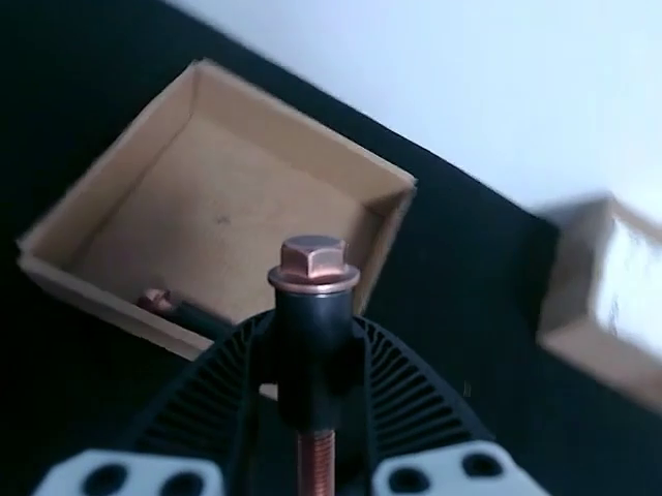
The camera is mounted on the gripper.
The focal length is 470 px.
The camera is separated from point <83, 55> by 32.5 centimetres.
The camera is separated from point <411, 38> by 30.7 centimetres.
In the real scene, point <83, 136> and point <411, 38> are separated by 22.0 centimetres, point to point.
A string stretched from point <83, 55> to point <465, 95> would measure 26.5 centimetres.
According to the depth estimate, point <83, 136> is 29.9 centimetres from the camera.
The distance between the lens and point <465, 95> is 32.2 centimetres.
